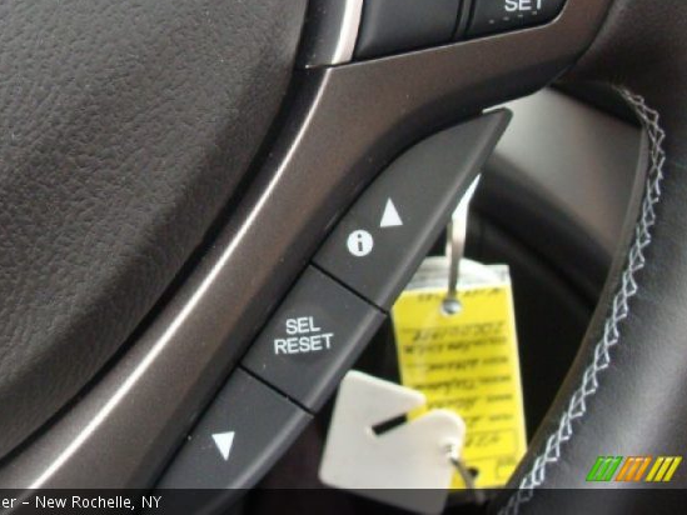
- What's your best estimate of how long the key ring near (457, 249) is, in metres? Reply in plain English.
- The overall length of the key ring near (457, 249) works out to 0.032 m.
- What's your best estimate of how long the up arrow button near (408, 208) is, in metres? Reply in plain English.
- The overall length of the up arrow button near (408, 208) works out to 0.047 m.
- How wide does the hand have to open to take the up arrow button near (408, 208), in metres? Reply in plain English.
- The true width of the up arrow button near (408, 208) is 0.017 m.
